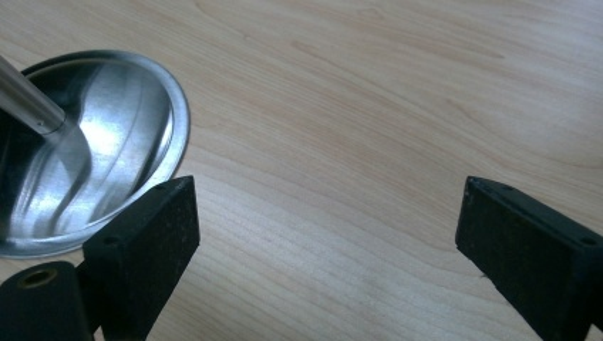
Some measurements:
farther target (pixel column 339, row 63, pixel column 317, row 263) ... pixel column 339, row 63
pixel column 17, row 168 camera range (centimeters) ... 18.2
pixel column 276, row 162 depth estimate (centimeters) ... 18.5
